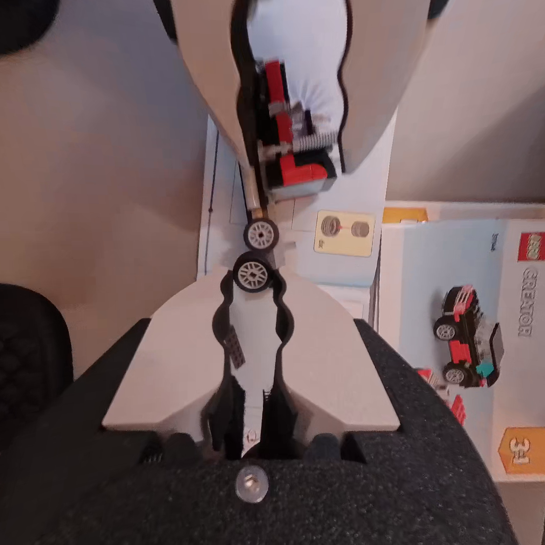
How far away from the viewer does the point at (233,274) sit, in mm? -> Roughly 139 mm
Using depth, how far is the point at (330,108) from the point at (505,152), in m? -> Roughly 0.124 m
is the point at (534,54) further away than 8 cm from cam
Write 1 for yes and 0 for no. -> 1
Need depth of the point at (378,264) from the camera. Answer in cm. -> Roughly 21.0 cm
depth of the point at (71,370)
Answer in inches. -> Roughly 7.9 in
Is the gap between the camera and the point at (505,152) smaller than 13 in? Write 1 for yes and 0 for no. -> 1
